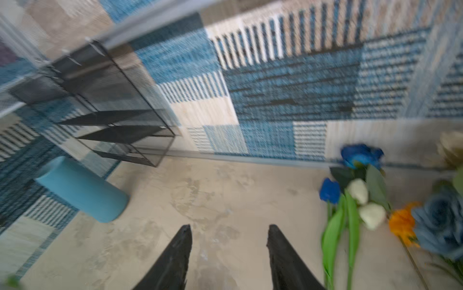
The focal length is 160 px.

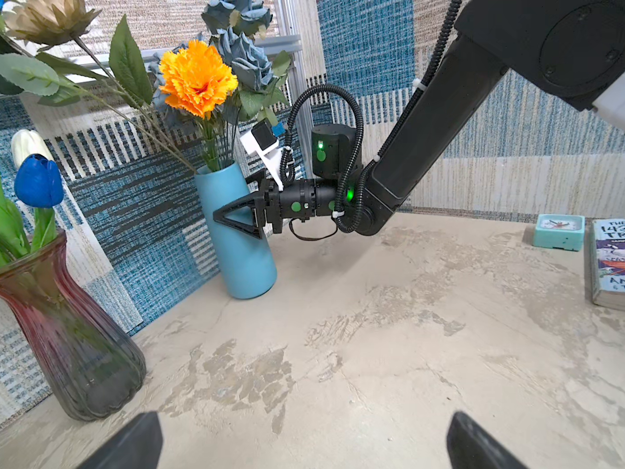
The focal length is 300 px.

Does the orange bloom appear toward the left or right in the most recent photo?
left

